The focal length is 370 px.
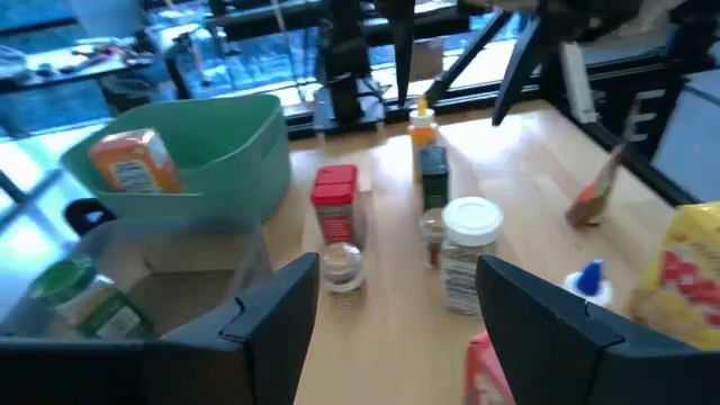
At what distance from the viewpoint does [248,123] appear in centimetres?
55.7

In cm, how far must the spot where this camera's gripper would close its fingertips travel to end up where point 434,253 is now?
27.0

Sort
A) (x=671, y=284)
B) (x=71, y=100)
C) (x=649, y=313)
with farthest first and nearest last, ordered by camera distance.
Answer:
1. (x=71, y=100)
2. (x=649, y=313)
3. (x=671, y=284)

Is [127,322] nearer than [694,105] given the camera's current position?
Yes

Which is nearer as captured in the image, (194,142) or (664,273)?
(664,273)

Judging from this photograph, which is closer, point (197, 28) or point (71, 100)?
point (197, 28)

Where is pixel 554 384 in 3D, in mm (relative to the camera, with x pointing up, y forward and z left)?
(-34, 69, -37)

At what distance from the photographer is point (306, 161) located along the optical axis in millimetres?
605

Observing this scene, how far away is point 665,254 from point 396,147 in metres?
0.394

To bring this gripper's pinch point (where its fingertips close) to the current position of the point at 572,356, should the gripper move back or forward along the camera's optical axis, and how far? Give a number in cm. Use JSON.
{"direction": "back", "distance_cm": 4.6}

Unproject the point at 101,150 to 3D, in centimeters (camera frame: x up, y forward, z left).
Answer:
(7.1, 45.6, 33.1)

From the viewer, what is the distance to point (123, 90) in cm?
262.4

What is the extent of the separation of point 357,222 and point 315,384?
0.170m

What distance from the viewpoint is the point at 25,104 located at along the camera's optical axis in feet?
10.525

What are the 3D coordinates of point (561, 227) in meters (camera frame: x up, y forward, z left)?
(-0.024, 0.404, -0.221)

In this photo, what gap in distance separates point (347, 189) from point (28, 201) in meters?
3.051

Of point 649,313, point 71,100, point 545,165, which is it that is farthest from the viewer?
point 71,100

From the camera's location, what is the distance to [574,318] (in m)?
0.066

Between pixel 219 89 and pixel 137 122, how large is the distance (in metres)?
1.810

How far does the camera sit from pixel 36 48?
289.4 cm

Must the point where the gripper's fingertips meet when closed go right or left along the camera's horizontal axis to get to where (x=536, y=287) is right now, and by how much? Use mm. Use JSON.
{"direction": "right", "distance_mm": 28}

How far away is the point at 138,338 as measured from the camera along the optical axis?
1.131 ft

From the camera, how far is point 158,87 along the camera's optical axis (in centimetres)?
254.1

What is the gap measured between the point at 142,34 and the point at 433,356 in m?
2.182

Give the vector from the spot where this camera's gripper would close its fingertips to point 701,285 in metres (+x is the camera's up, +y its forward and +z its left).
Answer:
(-0.032, 0.124, -0.209)

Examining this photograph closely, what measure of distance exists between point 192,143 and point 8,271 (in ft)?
6.794

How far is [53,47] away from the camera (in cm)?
289.6
